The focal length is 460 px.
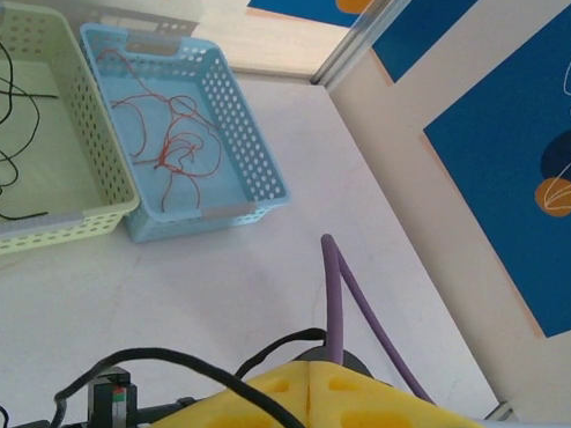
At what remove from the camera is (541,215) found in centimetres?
70.3

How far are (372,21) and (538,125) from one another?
0.372 meters

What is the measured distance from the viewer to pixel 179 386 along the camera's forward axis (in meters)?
0.505

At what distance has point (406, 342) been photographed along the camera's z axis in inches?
28.42

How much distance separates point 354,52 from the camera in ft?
3.026

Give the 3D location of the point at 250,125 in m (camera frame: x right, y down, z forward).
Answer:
(-0.051, -0.130, 0.671)

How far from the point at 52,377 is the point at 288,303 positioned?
0.994 feet

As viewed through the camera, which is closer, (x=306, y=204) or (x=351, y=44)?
(x=306, y=204)

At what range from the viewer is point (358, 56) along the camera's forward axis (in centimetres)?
93.0

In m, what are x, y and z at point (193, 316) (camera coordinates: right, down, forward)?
(-0.111, 0.124, 0.556)

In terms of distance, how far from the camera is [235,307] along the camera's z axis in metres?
0.593

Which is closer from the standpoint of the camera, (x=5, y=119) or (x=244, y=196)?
(x=5, y=119)

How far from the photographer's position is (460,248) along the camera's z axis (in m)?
0.815

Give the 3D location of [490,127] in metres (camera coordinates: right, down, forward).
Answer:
(0.345, -0.145, 0.749)

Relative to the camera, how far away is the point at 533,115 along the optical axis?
2.283ft

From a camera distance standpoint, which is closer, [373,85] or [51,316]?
[51,316]

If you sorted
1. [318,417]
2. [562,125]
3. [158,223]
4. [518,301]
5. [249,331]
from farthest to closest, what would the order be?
[518,301]
[562,125]
[249,331]
[158,223]
[318,417]

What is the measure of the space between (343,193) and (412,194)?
149 millimetres

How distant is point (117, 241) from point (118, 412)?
34.9cm

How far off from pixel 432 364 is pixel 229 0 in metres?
0.665

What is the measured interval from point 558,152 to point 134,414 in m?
0.688

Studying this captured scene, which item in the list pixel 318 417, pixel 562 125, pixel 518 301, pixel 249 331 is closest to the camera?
pixel 318 417

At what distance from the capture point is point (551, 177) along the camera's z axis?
2.248 ft
